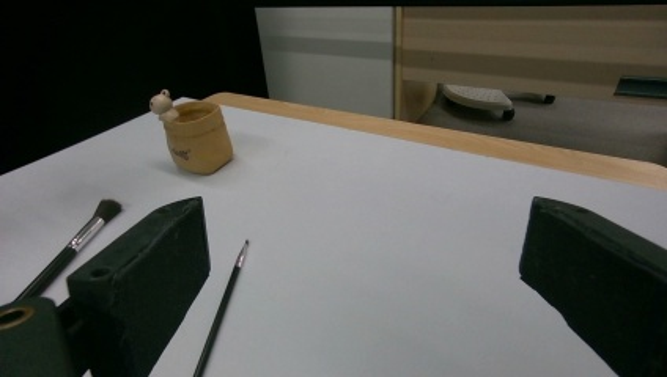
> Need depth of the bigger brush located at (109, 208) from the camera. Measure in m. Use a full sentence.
The camera is separated from the bigger brush located at (109, 208) by 0.389 metres.
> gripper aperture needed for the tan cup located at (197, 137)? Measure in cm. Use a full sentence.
The real-world width of the tan cup located at (197, 137) is close to 7.5 centimetres.
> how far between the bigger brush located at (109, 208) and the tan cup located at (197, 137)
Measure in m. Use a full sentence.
As the crow flies, the bigger brush located at (109, 208) to the tan cup located at (197, 137) is 0.127 metres.
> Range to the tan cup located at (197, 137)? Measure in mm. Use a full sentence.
Looking through the camera, the tan cup located at (197, 137) is about 420 millimetres away.
